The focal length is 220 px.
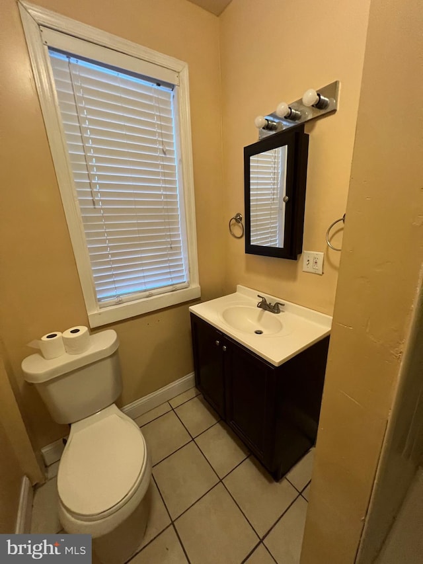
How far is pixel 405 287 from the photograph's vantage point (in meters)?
0.41

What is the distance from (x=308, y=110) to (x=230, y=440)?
1.94m

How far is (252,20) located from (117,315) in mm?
1878

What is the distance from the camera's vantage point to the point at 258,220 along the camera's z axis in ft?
4.80

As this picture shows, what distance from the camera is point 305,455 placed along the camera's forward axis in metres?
1.38

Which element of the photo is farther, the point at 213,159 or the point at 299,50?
the point at 213,159

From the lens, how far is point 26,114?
1015 mm

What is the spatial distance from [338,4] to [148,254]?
1.47 m

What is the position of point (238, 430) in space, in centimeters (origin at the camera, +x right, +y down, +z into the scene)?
(17, 90, 135)

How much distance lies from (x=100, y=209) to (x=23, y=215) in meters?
0.35

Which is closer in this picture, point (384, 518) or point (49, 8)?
point (384, 518)

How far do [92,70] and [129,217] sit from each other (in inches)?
28.9

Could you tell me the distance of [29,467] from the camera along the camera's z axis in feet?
3.89

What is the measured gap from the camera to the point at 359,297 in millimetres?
479

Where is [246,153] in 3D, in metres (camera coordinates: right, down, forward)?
(0.22, -0.81, 1.41)

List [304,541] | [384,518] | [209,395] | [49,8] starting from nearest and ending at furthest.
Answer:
[384,518] < [304,541] < [49,8] < [209,395]

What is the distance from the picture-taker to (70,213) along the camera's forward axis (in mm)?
1180

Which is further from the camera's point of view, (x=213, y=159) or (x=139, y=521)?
(x=213, y=159)

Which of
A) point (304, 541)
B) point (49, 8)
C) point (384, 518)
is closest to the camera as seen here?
point (384, 518)

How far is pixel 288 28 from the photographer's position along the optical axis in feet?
3.61

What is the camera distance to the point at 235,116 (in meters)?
1.49

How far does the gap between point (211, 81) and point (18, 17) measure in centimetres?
101

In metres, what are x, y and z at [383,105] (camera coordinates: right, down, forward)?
(0.30, -0.31, 0.39)
